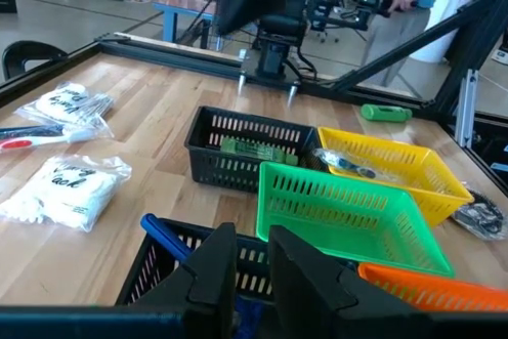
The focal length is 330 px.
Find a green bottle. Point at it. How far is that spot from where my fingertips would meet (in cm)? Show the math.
Where the fingertips would meet: pixel (253, 246), depth ≈ 11.0 cm
Green bottle: pixel (378, 113), depth ≈ 61.1 cm
Ahead = object depth - fingertip depth = 61.1 - 11.0 = 50.1 cm
Right of the fingertips ≈ 27.8 cm
Down from the fingertips ≈ -15.8 cm
Distance = sqrt(ahead^2 + right^2 + down^2) = sqrt(50.1^2 + 27.8^2 + (-15.8)^2) = 59.4 cm
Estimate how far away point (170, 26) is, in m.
1.55
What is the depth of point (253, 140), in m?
0.43
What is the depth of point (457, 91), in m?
0.64
